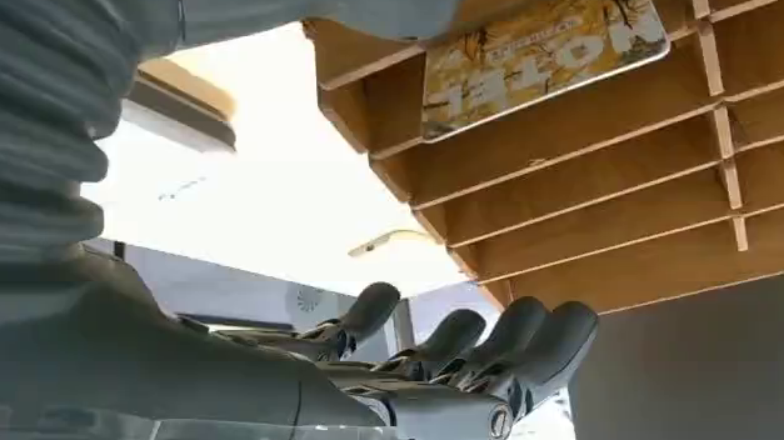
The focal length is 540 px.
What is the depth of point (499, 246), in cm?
21.9
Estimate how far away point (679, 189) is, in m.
0.197
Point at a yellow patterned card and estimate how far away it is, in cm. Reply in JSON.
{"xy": [544, 46], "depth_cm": 12.0}
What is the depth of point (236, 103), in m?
0.278
